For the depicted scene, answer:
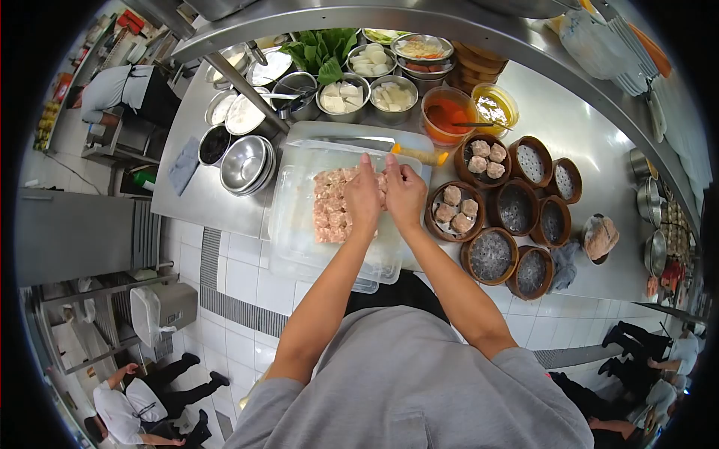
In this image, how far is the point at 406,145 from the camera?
1.752 feet

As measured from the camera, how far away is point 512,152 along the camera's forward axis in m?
0.487

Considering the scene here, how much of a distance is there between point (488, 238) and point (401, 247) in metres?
0.226

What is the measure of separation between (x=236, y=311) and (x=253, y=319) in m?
0.156

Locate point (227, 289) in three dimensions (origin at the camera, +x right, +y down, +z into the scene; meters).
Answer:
(-1.044, 0.371, 1.471)

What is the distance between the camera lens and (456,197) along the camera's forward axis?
0.498m

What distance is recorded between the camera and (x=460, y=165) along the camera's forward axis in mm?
521

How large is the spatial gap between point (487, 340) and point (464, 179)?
1.245 ft

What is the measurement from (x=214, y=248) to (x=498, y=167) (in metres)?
1.801

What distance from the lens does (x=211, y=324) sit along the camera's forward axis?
1434mm

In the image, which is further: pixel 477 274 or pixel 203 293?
pixel 203 293

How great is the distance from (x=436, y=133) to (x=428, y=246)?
35.2 centimetres

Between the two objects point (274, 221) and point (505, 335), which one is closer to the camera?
point (505, 335)

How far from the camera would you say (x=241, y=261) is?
1442mm

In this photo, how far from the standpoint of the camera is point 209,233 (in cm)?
146.8

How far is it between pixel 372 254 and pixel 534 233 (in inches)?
17.98

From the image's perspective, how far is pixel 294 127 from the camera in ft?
1.840

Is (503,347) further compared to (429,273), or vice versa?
(429,273)

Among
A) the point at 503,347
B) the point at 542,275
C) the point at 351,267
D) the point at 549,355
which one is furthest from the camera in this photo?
the point at 549,355

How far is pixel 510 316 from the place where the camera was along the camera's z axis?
4.436ft

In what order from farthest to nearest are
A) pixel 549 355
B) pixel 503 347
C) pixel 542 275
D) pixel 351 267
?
pixel 549 355
pixel 542 275
pixel 351 267
pixel 503 347

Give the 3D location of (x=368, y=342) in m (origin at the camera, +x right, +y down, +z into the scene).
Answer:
(0.002, 0.162, 0.339)

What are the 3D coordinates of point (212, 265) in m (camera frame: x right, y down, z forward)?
(-1.178, 0.197, 1.471)
